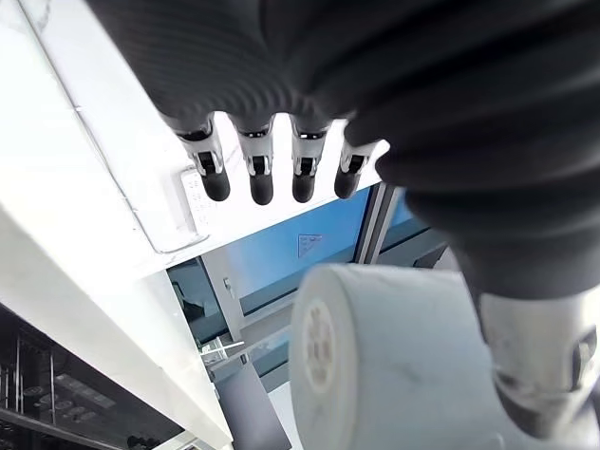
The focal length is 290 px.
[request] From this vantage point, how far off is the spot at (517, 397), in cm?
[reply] Its depth is about 7.2 centimeters.
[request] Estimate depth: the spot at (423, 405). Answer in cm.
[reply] That's 10.3 centimeters.
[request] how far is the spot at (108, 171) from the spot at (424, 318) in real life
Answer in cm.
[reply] Straight line: 74.8 centimeters.
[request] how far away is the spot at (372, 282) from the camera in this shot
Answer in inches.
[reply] The camera is 5.1 inches from the spot at (372, 282).
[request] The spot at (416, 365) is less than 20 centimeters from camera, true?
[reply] Yes
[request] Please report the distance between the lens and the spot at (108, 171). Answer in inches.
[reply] The spot at (108, 171) sits about 26.2 inches away.
